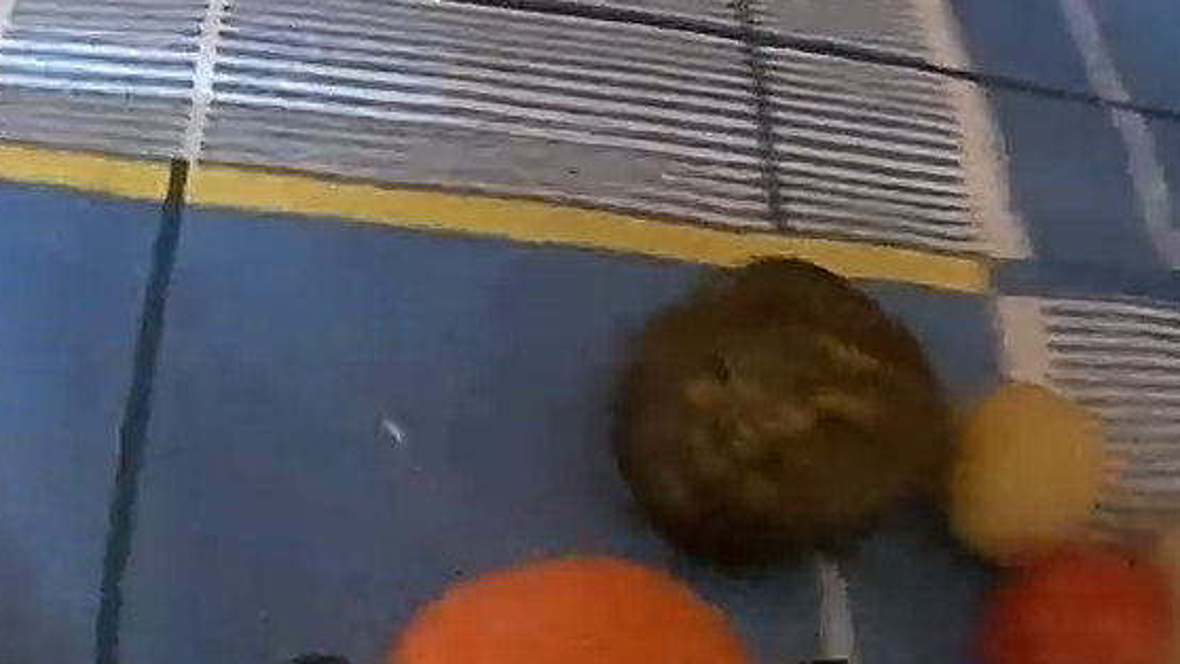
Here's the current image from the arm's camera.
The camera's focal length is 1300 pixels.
To centre the dark round fruit @ <783, 409>, which direction would be counterproductive to pan, right or left?
Left

If the two vertical halves of the frame changed places, would the dark round fruit @ <783, 409> be found to the right of the centre line?
No

